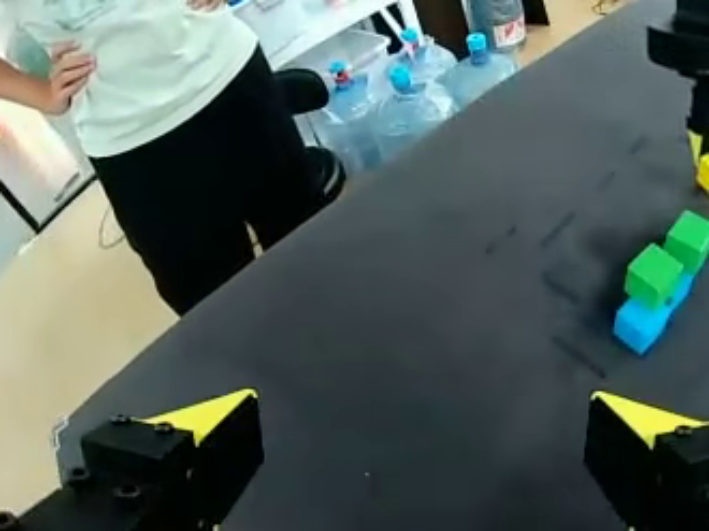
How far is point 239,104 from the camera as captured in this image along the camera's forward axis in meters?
0.66

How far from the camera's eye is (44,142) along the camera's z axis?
2.66 metres

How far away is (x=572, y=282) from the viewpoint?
1.101 ft

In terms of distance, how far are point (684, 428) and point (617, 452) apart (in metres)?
0.02

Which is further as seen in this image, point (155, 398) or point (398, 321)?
point (155, 398)

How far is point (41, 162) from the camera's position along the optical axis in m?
2.73

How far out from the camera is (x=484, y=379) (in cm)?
31.8

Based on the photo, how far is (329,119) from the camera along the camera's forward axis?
139.6cm

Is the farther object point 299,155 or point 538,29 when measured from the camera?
point 538,29

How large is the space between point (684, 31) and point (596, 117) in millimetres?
212

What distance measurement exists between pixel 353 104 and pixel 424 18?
25.71 inches

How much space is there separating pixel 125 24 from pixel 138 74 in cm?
7.4

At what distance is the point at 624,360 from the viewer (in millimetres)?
281

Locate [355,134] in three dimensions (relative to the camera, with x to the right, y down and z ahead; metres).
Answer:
(-0.002, -0.425, 1.431)

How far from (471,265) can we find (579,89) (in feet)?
0.96

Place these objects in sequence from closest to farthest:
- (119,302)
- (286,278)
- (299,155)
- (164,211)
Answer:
(286,278)
(164,211)
(299,155)
(119,302)

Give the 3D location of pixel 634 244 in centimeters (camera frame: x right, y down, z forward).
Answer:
(23.6, -1.5, 33.0)

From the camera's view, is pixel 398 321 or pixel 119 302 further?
pixel 119 302

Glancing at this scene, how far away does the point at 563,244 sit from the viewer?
0.36m

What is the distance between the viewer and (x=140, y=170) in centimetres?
60.1

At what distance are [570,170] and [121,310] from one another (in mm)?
1920

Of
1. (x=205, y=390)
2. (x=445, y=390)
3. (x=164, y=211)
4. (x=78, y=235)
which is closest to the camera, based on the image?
(x=445, y=390)

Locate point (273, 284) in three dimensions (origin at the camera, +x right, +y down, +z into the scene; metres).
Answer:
(-0.083, 0.020, 0.460)
